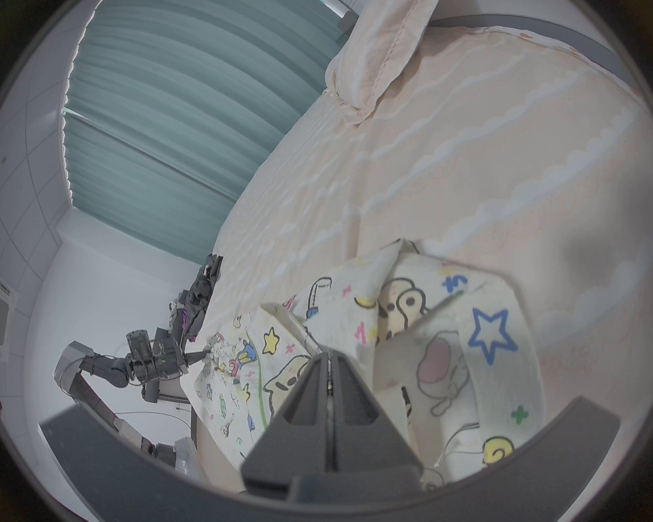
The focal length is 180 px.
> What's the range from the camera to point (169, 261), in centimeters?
223.4 cm
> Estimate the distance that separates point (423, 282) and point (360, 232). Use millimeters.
92 mm
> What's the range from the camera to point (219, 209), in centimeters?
172.5 cm
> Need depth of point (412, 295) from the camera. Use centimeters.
8.7 cm
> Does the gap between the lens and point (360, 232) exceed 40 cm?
No
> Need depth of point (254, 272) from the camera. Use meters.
0.345 m
